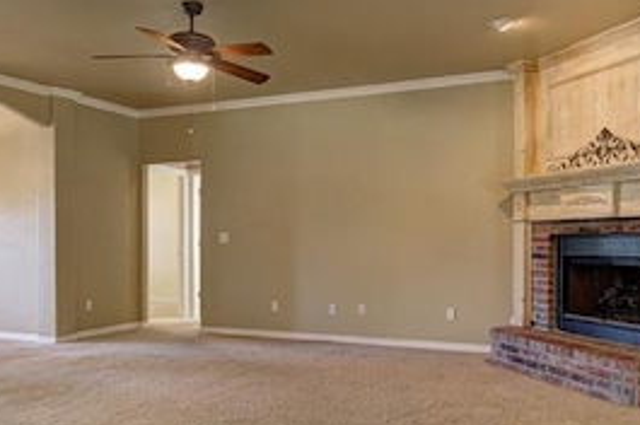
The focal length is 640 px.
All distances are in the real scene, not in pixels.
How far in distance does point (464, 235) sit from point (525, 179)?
38.2 inches

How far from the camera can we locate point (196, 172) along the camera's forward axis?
907 cm

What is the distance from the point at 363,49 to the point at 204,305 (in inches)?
153

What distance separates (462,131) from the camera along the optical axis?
6498mm

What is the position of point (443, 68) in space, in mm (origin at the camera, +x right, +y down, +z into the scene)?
(1213, -1388, 6289)

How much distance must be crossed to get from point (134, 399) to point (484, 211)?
12.3 ft

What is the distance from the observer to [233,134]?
779cm

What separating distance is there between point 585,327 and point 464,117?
237 cm

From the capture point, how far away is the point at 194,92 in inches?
288

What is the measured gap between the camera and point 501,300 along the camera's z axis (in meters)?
6.23

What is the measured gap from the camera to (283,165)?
7.45m

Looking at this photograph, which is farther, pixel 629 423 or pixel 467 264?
pixel 467 264

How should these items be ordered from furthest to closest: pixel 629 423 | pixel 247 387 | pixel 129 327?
pixel 129 327 > pixel 247 387 > pixel 629 423

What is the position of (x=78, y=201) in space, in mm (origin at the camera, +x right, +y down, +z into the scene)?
(-2791, -107, 7456)

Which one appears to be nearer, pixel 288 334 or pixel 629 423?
pixel 629 423

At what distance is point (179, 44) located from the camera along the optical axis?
13.9 feet

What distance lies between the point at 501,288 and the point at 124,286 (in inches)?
183

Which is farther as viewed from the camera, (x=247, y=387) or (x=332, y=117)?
(x=332, y=117)

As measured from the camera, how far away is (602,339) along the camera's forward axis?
5.21 m

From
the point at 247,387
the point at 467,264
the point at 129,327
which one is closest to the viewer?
the point at 247,387

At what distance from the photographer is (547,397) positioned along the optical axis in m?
4.49

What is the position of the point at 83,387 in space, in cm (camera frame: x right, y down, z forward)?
(-180, 135, 485)

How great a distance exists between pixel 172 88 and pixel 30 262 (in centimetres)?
257
